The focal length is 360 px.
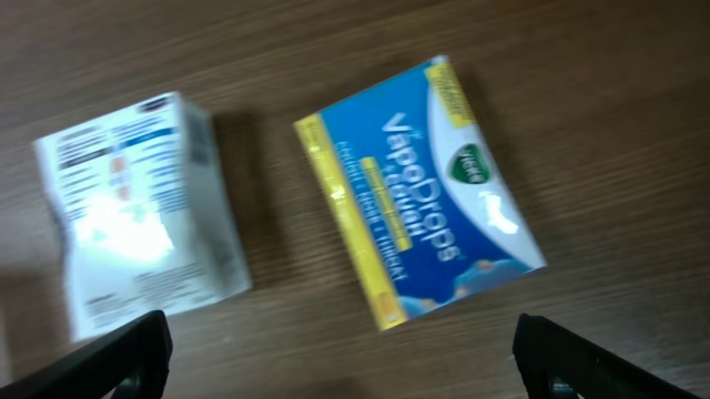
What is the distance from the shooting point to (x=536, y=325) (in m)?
0.086

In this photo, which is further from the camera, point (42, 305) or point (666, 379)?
point (42, 305)

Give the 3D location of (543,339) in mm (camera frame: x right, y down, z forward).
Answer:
(45, 33, 83)

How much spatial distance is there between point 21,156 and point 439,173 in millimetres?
261

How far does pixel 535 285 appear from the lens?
0.618 feet

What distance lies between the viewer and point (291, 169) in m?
0.209

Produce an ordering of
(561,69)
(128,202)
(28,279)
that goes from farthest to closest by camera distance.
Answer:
(28,279), (561,69), (128,202)

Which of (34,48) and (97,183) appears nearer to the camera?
(97,183)

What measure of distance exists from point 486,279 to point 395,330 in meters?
0.059

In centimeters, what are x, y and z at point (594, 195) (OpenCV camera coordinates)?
(12.9, -0.1, 19.0)

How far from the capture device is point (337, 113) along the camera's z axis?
180 mm

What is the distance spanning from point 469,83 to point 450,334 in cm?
13.8

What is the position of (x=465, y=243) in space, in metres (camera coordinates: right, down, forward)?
(0.052, 0.021, 0.166)

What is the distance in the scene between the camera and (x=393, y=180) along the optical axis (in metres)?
0.172

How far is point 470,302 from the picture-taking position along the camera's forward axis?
0.191 meters

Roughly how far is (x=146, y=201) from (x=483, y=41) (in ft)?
0.651

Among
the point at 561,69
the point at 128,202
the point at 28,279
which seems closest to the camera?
the point at 128,202

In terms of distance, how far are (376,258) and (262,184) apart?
0.083m

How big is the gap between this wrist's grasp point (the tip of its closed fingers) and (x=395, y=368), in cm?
11.4

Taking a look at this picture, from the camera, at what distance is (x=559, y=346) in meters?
0.077

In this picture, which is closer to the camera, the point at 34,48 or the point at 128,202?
the point at 128,202

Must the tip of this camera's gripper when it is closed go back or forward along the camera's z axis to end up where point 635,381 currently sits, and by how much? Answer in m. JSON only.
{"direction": "back", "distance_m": 0.035}

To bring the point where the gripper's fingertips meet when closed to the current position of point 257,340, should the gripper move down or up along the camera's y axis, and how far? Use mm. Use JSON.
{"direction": "down", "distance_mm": 45}

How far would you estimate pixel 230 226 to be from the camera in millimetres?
199

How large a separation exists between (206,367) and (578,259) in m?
0.211

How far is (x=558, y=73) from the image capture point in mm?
198

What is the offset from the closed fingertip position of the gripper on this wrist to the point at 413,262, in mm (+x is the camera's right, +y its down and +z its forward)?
(29, -5, 74)
